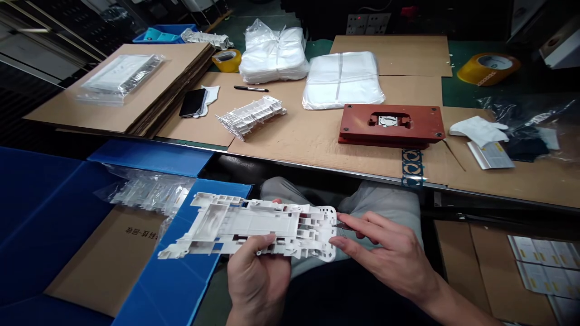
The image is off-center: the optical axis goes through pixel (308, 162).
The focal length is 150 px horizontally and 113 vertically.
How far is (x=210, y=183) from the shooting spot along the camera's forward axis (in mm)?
367

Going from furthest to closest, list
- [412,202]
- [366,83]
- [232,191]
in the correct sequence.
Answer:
[366,83], [412,202], [232,191]

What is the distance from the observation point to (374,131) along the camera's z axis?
0.317 m

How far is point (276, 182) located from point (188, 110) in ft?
1.409

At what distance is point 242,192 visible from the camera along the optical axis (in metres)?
0.310

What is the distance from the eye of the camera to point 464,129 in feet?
1.114

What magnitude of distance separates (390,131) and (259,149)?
32.1 centimetres

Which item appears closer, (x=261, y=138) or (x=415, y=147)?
(x=415, y=147)

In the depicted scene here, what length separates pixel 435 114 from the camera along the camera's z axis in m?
0.317

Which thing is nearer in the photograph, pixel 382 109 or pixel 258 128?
pixel 382 109

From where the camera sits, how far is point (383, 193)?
434 millimetres

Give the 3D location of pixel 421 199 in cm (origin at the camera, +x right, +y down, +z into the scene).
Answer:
(73.3, 32.1, 94.4)

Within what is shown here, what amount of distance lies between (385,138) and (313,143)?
17.1cm

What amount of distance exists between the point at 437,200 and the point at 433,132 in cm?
89.7

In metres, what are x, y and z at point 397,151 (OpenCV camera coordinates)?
(0.218, -0.037, 0.356)

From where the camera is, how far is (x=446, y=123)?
1.201 feet

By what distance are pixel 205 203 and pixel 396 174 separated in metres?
0.363

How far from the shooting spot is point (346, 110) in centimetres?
35.0

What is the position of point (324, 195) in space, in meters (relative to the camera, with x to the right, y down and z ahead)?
(0.111, 0.302, 1.016)

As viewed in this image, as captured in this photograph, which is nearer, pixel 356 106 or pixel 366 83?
pixel 356 106

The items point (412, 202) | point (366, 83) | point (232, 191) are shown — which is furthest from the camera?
point (366, 83)

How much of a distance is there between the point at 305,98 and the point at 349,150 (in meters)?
0.251

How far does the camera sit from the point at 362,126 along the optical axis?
12.71 inches
